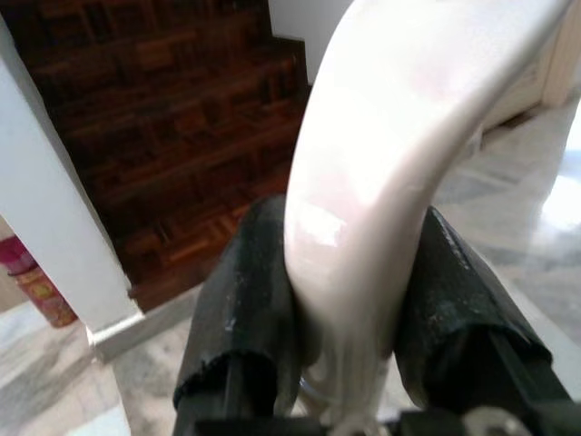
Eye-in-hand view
In camera coordinates, the surface at (567, 289) has a depth of 38.2 inches.
From the camera's viewpoint, the farther of the surface at (53, 355) and the surface at (37, 114) is the surface at (53, 355).
From the viewpoint of this photo, the surface at (50, 350) is 42.7 inches away.
The image puts the surface at (360, 371) at a depth of 2.7 inches.
The surface at (303, 385) lies at a distance from the surface at (285, 265) of about 1.1 inches.
Taking depth into account, the surface at (53, 355) and the surface at (37, 114) are 27.7 inches apart.
Judging by eye, the surface at (303, 385) is 2.9 inches from the camera.
The surface at (285, 265) lies at roughly 2.6 inches from the camera.
